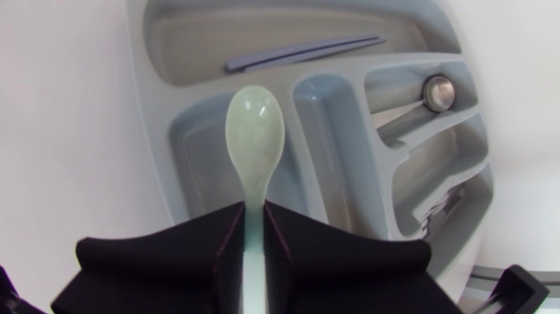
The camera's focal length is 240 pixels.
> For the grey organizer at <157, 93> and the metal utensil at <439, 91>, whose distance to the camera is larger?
the metal utensil
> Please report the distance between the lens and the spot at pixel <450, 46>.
approx. 22.7 centimeters
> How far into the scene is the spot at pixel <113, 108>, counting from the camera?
approx. 11.9 centimeters
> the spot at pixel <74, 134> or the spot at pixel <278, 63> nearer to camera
the spot at pixel <74, 134>
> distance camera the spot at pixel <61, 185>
approx. 10.1 centimeters
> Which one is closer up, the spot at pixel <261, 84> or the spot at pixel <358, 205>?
the spot at pixel <261, 84>
